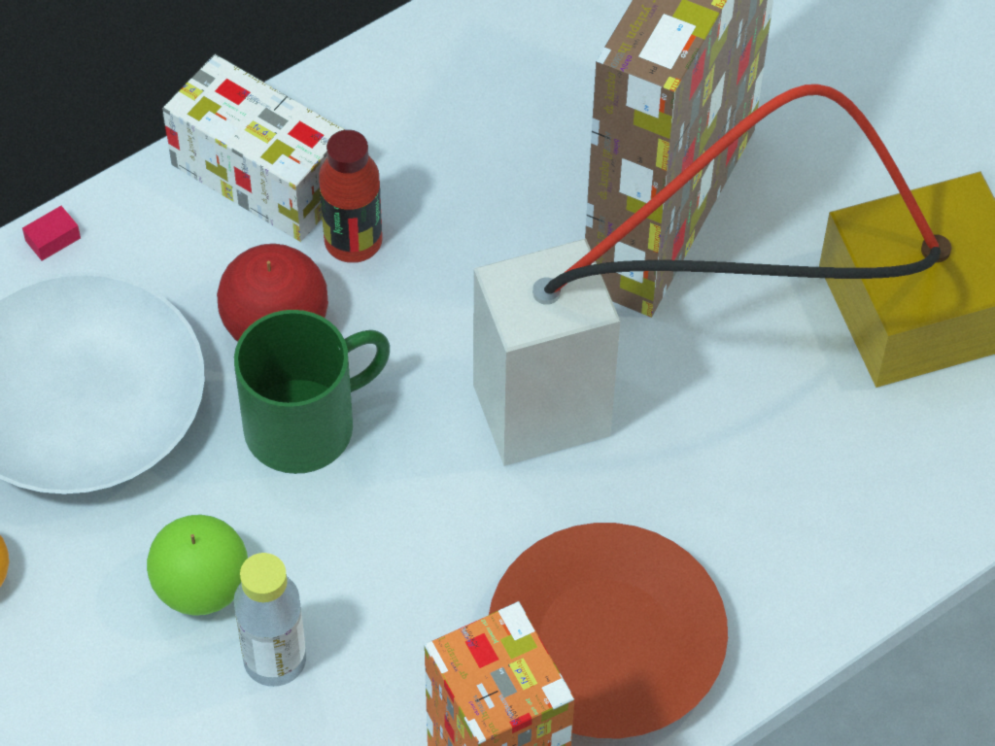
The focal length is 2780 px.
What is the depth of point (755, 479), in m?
2.00
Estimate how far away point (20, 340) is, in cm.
204.7
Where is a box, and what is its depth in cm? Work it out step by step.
Position in the image: (250, 145)
Endpoints: (174, 96), (319, 183)
Size in pixels = sqrt((319 - 174)^2 + (183 - 96)^2) = 169 px
Real size: about 13.0 cm
Distance from the camera = focal length * real size / size in pixels = 2780 * 13.0 / 169 = 213.8 cm
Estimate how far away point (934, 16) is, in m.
2.23
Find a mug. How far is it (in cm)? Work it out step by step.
Position in the image: (298, 373)
Endpoints: (279, 470), (322, 316)
Size in pixels = sqrt((322 - 279)^2 + (470 - 316)^2) = 160 px
Real size: about 11.8 cm
Distance from the camera = focal length * real size / size in pixels = 2780 * 11.8 / 160 = 205.0 cm
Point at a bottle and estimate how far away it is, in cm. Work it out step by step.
Position in the image: (350, 198)
Endpoints: (321, 197), (380, 194)
Size in pixels = sqrt((380 - 321)^2 + (197 - 194)^2) = 59 px
Real size: about 4.3 cm
Distance from the camera = focal length * real size / size in pixels = 2780 * 4.3 / 59 = 202.6 cm
